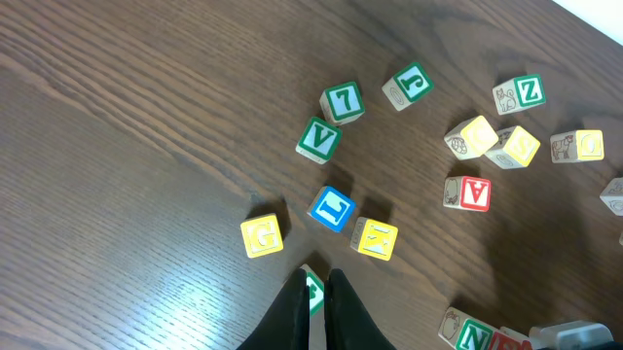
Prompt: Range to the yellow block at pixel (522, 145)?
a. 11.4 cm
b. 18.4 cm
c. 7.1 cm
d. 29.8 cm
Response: d

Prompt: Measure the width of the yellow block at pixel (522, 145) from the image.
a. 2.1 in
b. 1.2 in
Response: b

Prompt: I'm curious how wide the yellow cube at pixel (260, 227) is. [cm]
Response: 3.0 cm

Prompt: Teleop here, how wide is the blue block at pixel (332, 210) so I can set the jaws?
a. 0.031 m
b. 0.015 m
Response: a

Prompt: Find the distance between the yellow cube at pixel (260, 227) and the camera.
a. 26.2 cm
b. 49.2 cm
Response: a

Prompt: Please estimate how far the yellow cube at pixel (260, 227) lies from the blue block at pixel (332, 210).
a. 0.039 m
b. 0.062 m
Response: b

